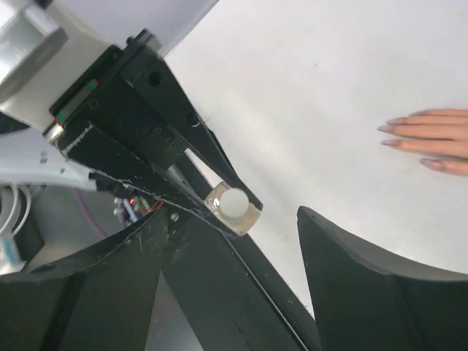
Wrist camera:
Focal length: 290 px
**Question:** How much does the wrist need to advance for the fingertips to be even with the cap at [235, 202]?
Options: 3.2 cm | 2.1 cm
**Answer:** 2.1 cm

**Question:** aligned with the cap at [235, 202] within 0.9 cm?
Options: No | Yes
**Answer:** No

